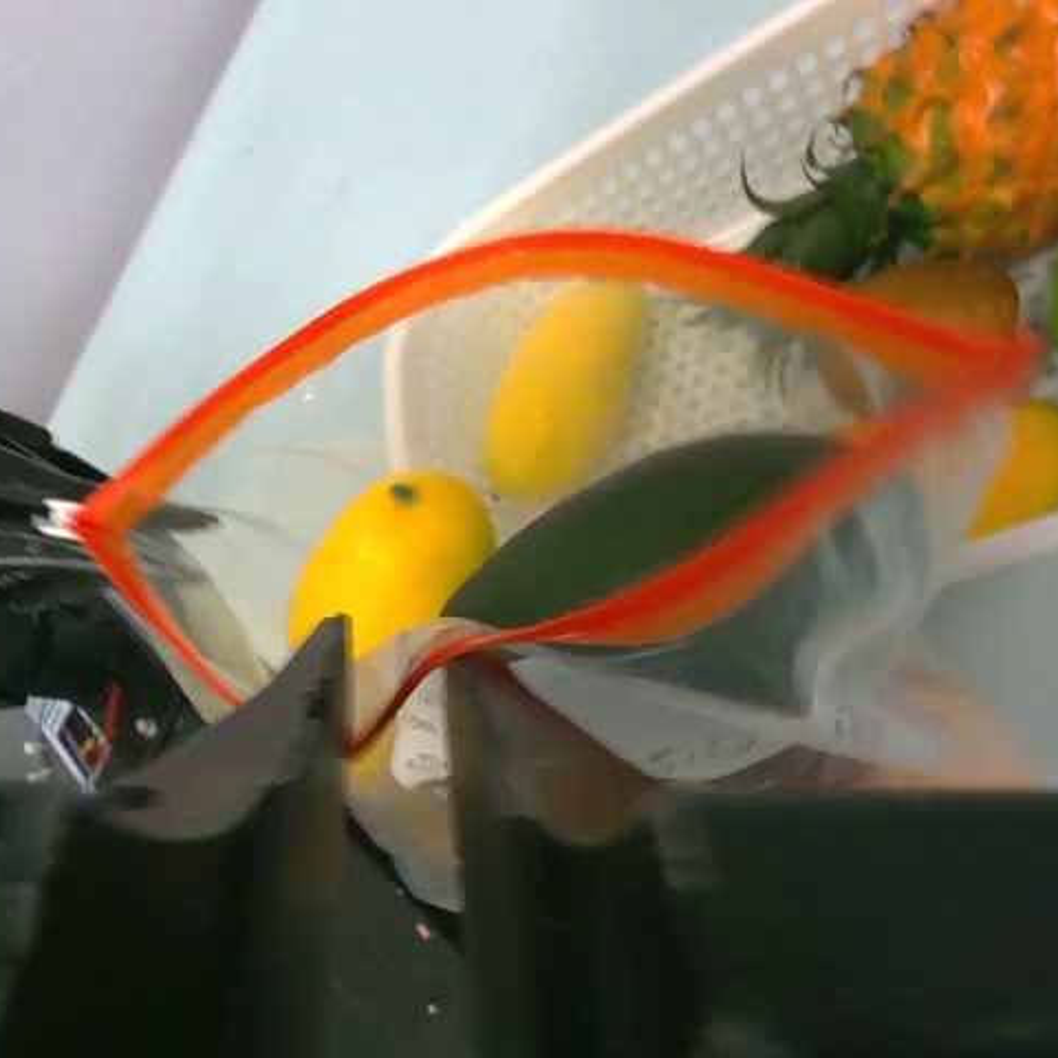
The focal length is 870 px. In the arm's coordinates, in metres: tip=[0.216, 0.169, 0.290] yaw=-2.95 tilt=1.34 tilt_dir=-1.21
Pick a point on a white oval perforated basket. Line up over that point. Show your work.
White oval perforated basket: pixel (655, 170)
Where the gripper would land: (810, 779)
Offset right in the picture ≈ -0.002 m
Offset up in the picture ≈ 0.269 m
Picture right, in the arm's axes = (cos(yaw), sin(yaw)) = (cos(-2.95), sin(-2.95)) = (-0.982, -0.190)
Picture up, in the arm's axes = (-sin(yaw), cos(yaw)) = (0.190, -0.982)
Move = offset right × picture right + offset up × picture up = -0.002 × (-0.982, -0.190) + 0.269 × (0.190, -0.982) = (0.053, -0.264) m
New position = tip + move = (0.216, 0.169) + (0.053, -0.264) = (0.269, -0.095) m
Length of the move = √(0.053² + (-0.264)²) = 0.269 m
Lined up to begin with (within 0.02 m)? 0.269 ≥ 0.02, so no
